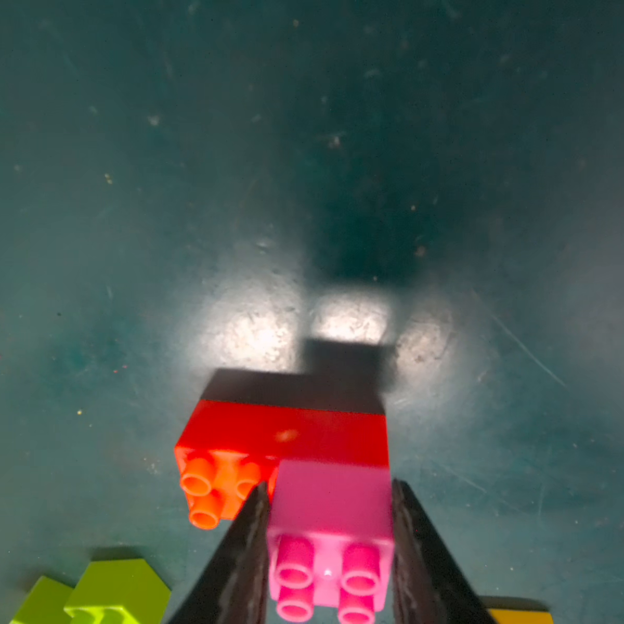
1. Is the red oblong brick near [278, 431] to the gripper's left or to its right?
The answer is left.
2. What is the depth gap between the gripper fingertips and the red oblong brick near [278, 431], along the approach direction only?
0.8 inches in the pointing direction.
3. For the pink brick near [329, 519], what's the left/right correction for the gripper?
0.1 inches right.
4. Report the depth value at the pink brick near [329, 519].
Around 3.3 inches.
